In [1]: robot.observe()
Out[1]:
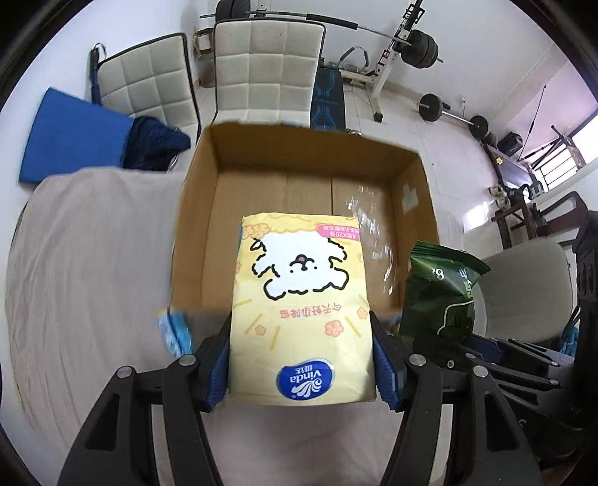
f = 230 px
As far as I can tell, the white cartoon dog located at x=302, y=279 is 8.9 cm from the camera.
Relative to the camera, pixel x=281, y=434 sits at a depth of 26.3 cm.
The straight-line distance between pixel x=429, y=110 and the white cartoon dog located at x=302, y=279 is 216.4 cm.
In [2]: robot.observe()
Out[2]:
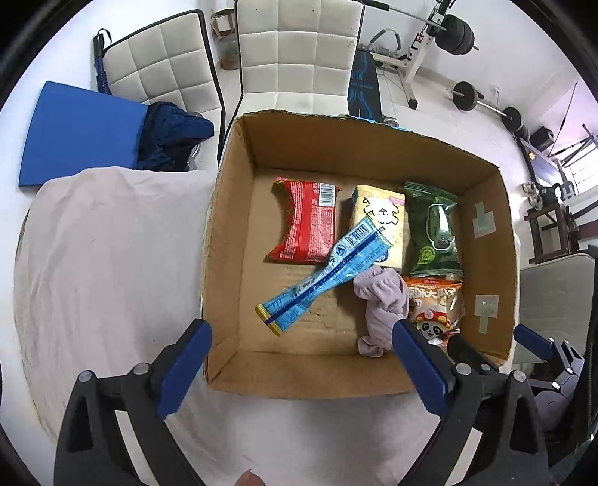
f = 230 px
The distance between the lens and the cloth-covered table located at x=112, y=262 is 25.0 cm.
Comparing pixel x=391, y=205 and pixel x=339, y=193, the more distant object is pixel x=339, y=193.
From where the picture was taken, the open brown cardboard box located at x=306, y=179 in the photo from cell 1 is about 37.2 cm away.
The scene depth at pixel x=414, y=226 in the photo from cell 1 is 32.6 cm.
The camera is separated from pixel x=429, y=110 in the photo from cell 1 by 147.4 cm.
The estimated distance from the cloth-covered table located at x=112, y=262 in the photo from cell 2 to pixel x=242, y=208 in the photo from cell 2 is 21.9 cm.
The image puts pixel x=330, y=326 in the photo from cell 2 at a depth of 25.9 cm.
